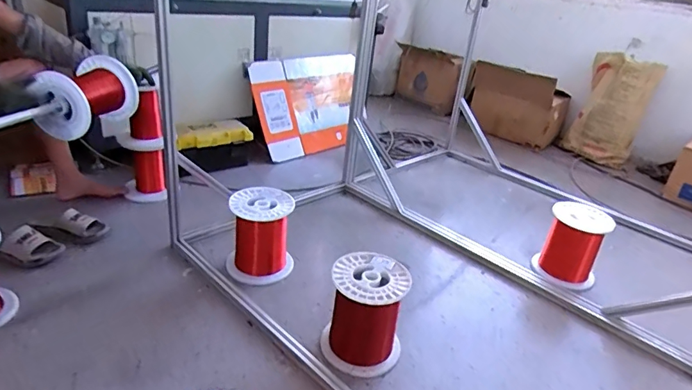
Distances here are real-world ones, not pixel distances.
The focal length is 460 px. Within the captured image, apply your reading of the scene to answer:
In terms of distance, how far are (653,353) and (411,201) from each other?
3.141 ft

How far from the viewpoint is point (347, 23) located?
2370mm

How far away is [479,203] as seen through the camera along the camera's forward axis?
2.09 meters

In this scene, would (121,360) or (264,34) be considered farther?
(264,34)

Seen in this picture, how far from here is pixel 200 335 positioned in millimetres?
1220

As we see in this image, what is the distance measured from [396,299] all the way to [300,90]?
146.7 cm

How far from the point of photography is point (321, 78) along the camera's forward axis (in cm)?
237.1

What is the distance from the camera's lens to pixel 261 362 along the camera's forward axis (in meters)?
1.16

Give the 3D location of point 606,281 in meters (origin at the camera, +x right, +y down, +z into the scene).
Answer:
(1.018, 0.337, 1.810)

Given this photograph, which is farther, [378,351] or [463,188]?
[463,188]

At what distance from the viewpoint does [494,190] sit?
2.19m

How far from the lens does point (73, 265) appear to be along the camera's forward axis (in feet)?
4.52

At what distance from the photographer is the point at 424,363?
1197mm

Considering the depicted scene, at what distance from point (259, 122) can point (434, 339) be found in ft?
4.21

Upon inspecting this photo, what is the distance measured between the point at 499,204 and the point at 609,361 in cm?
89.5

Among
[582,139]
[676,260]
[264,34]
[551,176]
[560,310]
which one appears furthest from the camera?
[582,139]

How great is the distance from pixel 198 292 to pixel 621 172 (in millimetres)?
2282

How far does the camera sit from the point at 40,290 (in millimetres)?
1271

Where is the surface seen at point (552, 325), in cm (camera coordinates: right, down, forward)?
(62.1, 39.2, 139.2)

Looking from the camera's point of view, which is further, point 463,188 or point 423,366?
point 463,188

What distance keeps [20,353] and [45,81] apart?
69.3 cm

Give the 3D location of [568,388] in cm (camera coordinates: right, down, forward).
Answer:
(57.4, 49.8, 119.3)

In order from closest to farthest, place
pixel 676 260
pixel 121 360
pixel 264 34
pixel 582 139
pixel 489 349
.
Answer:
pixel 121 360 < pixel 489 349 < pixel 676 260 < pixel 264 34 < pixel 582 139
